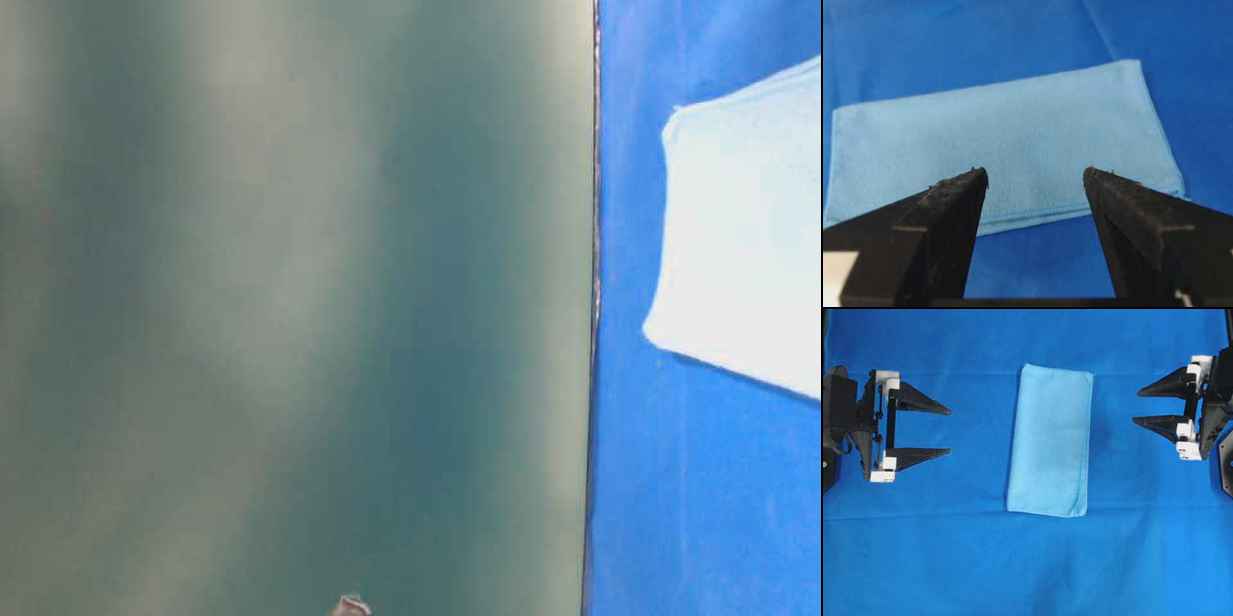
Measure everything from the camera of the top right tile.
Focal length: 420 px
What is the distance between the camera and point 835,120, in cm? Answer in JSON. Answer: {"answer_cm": 39.2}
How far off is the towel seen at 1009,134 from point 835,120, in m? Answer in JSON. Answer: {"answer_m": 0.167}
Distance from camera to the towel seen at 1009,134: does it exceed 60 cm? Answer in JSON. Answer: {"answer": false}
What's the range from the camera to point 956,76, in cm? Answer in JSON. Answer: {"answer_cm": 42.5}
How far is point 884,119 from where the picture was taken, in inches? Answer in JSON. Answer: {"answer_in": 15.2}
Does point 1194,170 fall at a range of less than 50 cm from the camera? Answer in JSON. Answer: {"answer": true}
